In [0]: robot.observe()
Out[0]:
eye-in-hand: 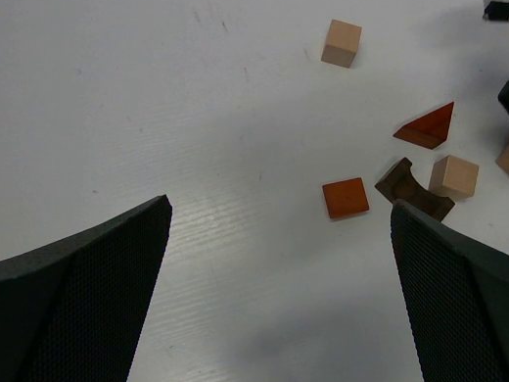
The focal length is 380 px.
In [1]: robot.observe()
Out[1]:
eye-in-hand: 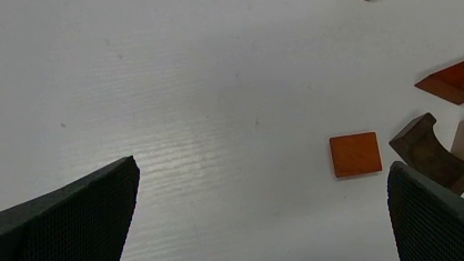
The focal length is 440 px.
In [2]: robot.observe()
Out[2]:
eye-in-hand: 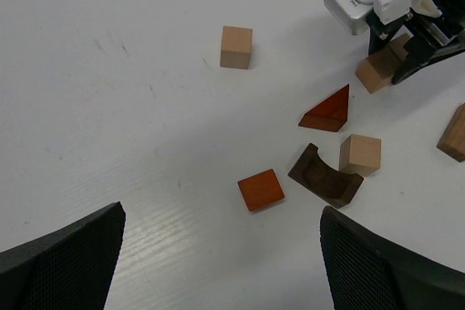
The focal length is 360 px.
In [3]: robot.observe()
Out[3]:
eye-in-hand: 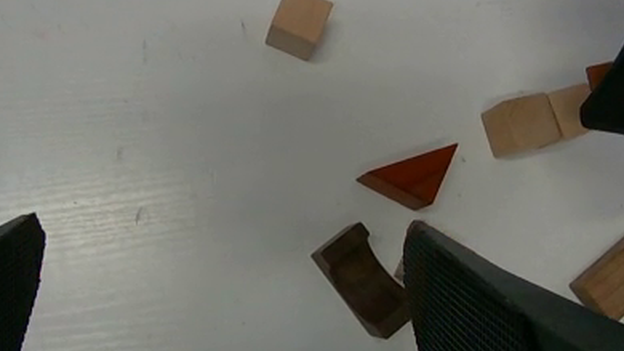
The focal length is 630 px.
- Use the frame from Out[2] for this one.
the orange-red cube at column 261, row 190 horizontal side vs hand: right
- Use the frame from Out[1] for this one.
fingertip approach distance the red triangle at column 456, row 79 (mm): 155
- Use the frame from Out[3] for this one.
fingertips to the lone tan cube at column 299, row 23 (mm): 249
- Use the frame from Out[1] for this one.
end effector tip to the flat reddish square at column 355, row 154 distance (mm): 184
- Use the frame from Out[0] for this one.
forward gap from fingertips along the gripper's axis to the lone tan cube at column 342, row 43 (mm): 233
